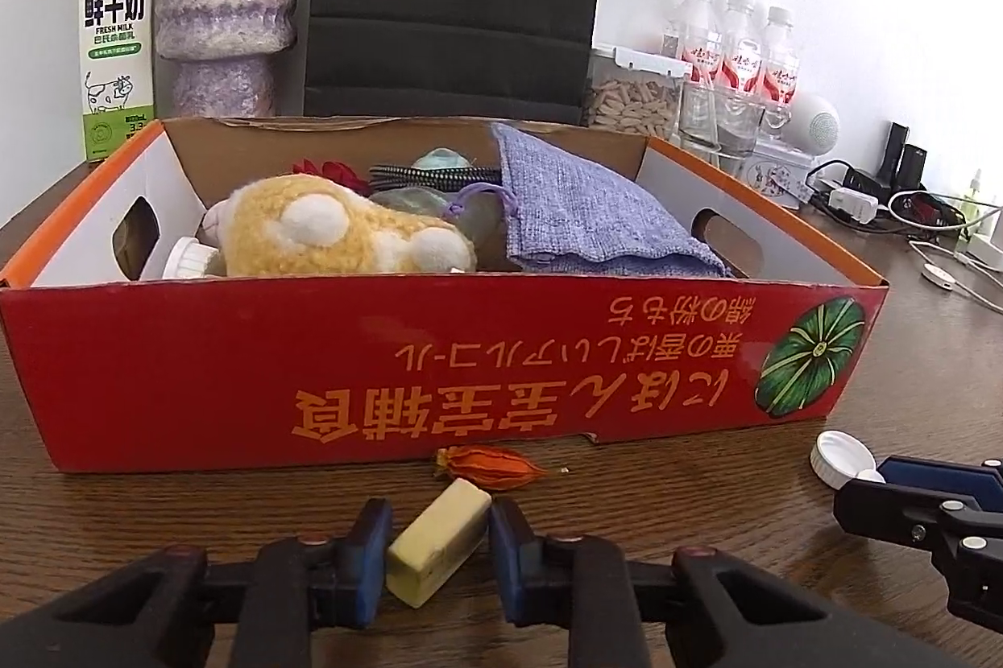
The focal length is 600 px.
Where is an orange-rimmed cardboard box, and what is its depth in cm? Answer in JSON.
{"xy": [148, 372], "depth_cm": 15.9}
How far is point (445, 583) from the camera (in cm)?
16.3
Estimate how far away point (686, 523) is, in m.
0.19
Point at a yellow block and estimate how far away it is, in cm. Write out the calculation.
Location: (444, 535)
Opposite edges: (390, 591), (485, 492)
Apparent span = sqrt((485 - 390)**2 + (591 - 492)**2) = 137 px
True span ~ 3.6 cm
Depth = focal length * true span / apparent span = 600 * 3.6 / 137 = 15.8 cm
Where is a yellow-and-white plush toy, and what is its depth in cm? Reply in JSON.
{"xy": [292, 223], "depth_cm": 20.9}
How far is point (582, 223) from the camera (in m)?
0.24
